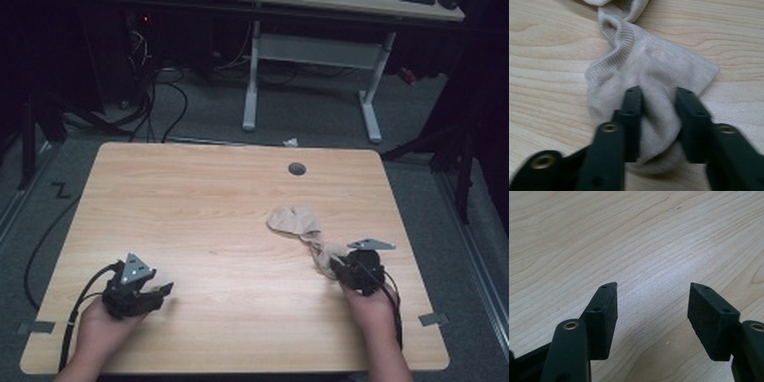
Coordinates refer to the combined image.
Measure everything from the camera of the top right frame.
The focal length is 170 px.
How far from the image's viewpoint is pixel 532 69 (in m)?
0.14

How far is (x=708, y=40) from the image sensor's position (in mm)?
137

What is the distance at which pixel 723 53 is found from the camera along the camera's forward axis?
0.13m

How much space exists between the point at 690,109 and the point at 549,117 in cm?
9.4

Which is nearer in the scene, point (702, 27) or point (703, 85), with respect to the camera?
point (703, 85)

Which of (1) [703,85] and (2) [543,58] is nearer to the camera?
(1) [703,85]

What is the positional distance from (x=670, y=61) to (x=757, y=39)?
81 millimetres

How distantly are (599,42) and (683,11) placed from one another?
3.15 inches

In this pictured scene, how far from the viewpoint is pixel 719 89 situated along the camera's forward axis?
0.12 meters

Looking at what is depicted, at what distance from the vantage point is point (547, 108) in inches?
4.84

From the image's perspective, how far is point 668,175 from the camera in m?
0.09

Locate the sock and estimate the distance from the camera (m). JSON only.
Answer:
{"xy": [655, 66], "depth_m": 0.107}

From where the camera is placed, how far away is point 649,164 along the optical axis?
8.5 centimetres

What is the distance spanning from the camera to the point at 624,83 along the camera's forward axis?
0.11 meters

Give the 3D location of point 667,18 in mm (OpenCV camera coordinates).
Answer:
(27, -67, 150)

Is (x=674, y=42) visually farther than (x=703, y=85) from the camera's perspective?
Yes

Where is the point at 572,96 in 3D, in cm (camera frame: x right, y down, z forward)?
(-4.5, 0.1, 12.5)

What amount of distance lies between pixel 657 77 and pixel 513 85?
0.358 feet
